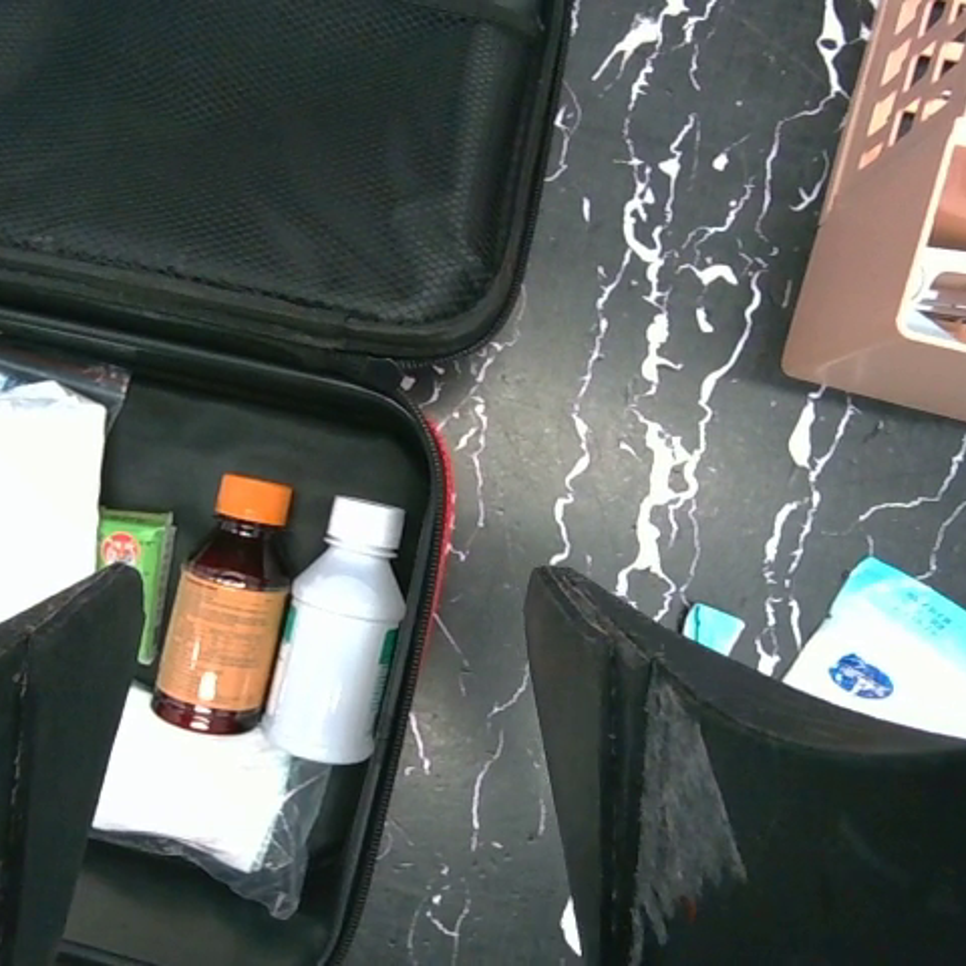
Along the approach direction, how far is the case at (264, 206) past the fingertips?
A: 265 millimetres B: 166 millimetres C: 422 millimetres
B: 166 millimetres
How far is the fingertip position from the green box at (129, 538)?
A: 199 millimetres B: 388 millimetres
A: 199 millimetres
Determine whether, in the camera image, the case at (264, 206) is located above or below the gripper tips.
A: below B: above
B: above
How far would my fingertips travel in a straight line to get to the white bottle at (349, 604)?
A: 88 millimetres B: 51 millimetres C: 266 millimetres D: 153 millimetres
D: 153 millimetres
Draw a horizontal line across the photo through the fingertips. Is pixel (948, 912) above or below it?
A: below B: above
A: below
